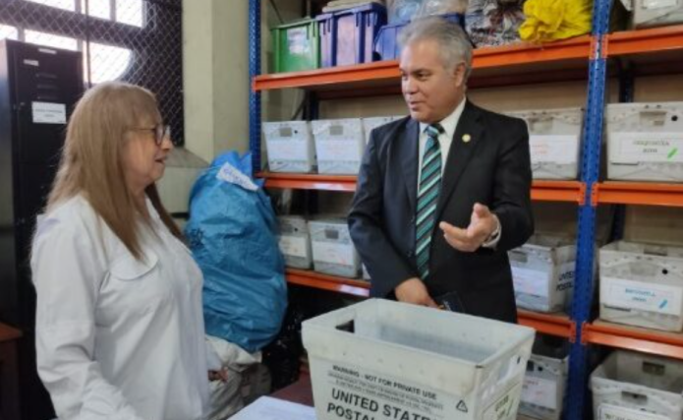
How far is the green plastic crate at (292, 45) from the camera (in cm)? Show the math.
Edges: (296, 21), (296, 71)
Actual span ≈ 28.0 cm
Apparent span = 71 - 21 = 50 px
Focal length ≈ 520 px
Depth = focal length × actual span / apparent span = 520 × 28.0 / 50 = 291.2 cm
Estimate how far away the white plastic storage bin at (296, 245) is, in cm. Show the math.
Edges: (291, 215), (297, 268)
Actual span ≈ 29.7 cm
Apparent span = √((297 - 291)² + (268 - 215)²) = 53 px
Depth = focal length × actual span / apparent span = 520 × 29.7 / 53 = 291.4 cm
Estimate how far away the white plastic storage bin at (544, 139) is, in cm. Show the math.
Edges: (504, 113), (583, 113)
Actual span ≈ 31.1 cm
Apparent span = 583 - 504 = 79 px
Depth = focal length × actual span / apparent span = 520 × 31.1 / 79 = 204.7 cm
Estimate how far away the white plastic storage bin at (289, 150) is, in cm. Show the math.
Edges: (264, 146), (314, 146)
Actual span ≈ 26.8 cm
Apparent span = 314 - 264 = 50 px
Depth = focal length × actual span / apparent span = 520 × 26.8 / 50 = 278.7 cm
